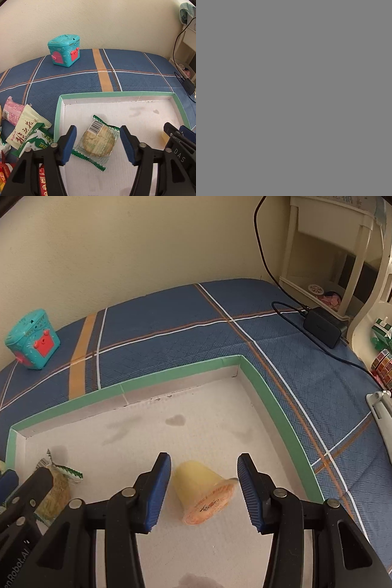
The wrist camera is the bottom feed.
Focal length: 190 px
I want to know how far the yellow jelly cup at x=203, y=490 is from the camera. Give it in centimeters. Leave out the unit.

9.8

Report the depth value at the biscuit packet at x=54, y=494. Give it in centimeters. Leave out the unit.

10.7

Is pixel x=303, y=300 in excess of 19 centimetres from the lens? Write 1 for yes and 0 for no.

1

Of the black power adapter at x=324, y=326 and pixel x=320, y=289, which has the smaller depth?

black power adapter at x=324, y=326

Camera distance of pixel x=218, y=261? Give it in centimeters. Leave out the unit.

35.0

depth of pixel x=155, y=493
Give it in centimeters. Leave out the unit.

7.5

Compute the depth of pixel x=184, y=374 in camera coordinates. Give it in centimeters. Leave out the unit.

17.9

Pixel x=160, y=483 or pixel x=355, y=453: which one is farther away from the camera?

pixel x=355, y=453

